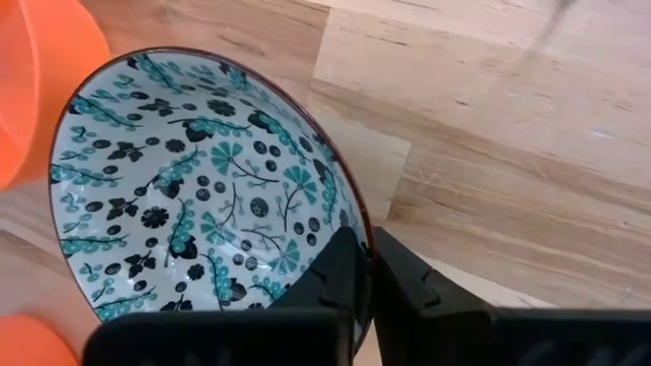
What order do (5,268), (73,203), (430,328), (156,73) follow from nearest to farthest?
1. (430,328)
2. (156,73)
3. (73,203)
4. (5,268)

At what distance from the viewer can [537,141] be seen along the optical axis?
0.407ft

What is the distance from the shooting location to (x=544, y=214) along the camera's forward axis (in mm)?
127

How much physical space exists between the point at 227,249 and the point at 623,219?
0.520ft

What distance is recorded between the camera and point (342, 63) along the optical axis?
5.55 inches

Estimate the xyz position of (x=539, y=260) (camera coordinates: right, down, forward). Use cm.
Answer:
(8.3, 3.0, 13.0)

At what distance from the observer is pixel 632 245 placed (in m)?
0.120

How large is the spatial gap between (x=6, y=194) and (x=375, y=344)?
252mm

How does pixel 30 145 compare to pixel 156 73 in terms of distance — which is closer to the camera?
pixel 156 73

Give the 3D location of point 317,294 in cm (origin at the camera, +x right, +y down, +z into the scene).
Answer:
(-0.2, 2.1, 6.3)

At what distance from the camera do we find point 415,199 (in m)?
0.140

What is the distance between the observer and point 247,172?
142 mm

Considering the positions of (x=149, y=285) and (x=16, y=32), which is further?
(x=16, y=32)

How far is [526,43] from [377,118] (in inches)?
2.39

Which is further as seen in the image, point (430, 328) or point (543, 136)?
point (543, 136)

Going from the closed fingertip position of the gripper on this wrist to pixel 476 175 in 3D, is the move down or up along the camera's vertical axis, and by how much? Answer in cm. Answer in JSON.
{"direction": "up", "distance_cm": 2.2}

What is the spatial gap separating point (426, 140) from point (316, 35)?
66 millimetres

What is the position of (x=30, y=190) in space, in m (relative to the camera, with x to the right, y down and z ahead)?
(-0.192, 0.004, 0.208)

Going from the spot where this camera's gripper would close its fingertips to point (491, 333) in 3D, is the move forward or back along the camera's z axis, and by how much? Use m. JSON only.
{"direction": "back", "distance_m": 0.073}

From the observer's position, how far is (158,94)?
0.115 meters

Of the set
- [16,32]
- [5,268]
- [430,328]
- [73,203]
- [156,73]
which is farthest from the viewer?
[5,268]

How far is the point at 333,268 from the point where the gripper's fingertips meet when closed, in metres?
0.037

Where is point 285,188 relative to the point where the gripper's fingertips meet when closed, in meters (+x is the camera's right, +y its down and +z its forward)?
(-0.029, -0.017, 0.029)

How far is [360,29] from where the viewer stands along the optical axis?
0.137 m

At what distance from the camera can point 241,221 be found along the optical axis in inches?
5.87

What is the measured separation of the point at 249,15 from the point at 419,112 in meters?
0.089

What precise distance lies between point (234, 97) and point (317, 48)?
4.9cm
